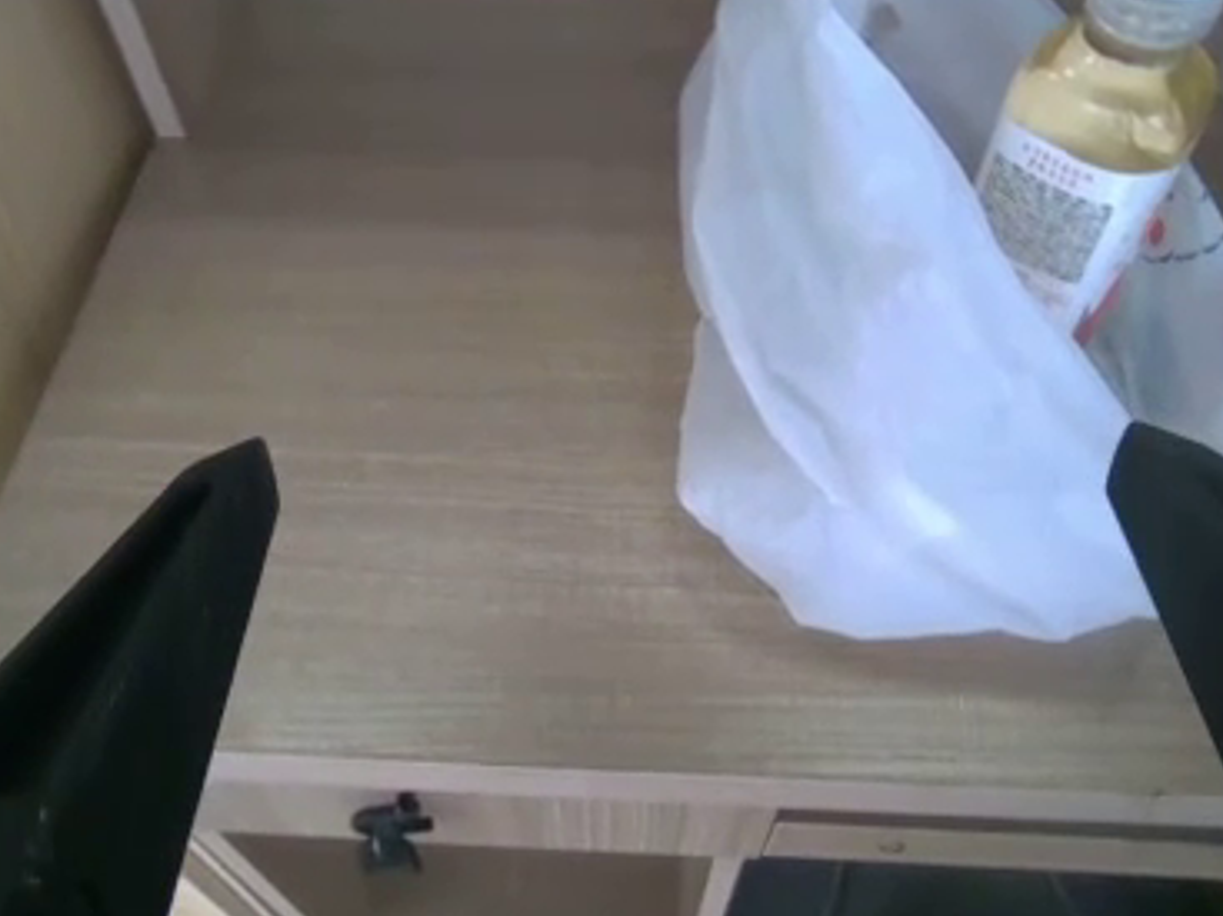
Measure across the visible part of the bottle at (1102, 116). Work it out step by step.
True size: about 5.8 cm
Opposite edges: (1021, 72), (1182, 159)
Size in pixels = sqrt((1182 - 1021)^2 + (159 - 72)^2) = 183 px
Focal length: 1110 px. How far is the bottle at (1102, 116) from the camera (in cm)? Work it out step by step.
Depth = focal length * true size / size in pixels = 1110 * 5.8 / 183 = 35.2 cm
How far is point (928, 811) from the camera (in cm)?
38.0
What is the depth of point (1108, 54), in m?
0.341
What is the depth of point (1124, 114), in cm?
34.6
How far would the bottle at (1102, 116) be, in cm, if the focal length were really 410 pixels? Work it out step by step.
Depth = focal length * true size / size in pixels = 410 * 5.8 / 183 = 13.0 cm
